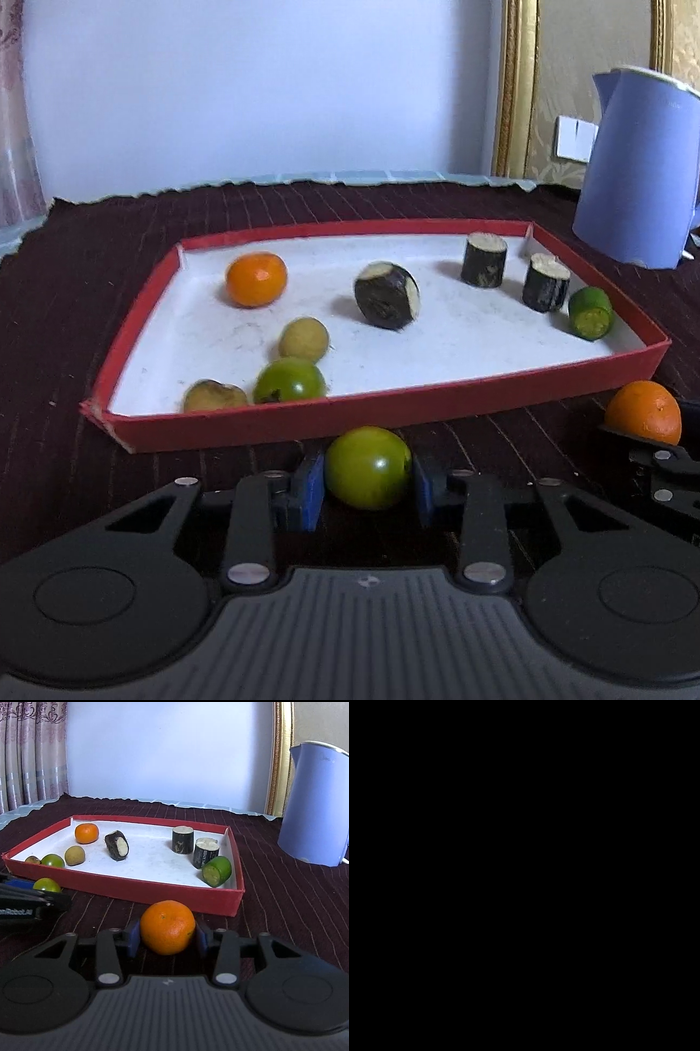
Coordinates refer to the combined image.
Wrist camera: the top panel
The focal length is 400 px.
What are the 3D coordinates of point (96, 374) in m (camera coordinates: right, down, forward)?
(-0.164, 0.014, 0.222)

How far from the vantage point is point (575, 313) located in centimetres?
24.5

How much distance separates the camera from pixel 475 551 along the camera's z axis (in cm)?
6.5

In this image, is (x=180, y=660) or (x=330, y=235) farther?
(x=330, y=235)

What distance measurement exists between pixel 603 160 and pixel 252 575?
0.50 m

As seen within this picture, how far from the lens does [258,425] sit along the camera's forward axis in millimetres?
168

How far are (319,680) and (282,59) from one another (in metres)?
0.96

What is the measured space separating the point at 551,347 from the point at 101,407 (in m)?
0.26

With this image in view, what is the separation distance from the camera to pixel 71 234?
1.492 ft

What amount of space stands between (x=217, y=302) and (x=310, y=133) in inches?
27.23

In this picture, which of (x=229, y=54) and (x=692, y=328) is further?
(x=229, y=54)

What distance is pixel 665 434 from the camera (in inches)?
5.47

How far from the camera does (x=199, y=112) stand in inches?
30.51

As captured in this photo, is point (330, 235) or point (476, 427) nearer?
point (476, 427)

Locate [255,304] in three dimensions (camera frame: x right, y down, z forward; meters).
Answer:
(-0.066, -0.032, 0.272)

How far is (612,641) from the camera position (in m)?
0.04

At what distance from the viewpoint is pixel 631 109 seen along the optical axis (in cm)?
29.4

